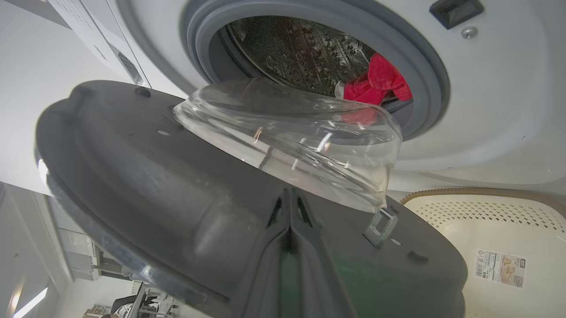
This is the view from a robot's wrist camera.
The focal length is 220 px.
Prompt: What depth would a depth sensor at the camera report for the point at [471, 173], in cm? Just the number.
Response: 35.1

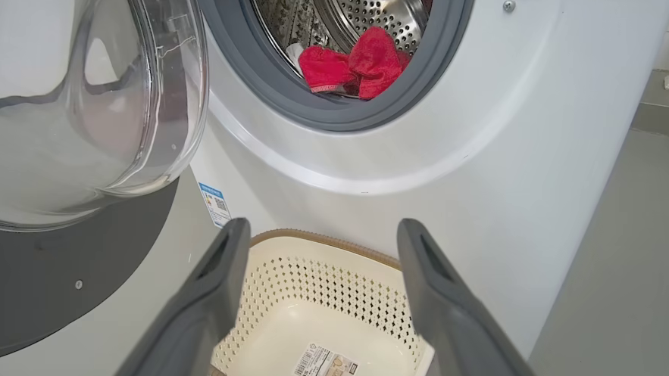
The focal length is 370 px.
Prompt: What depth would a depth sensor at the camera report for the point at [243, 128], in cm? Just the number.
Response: 54.5

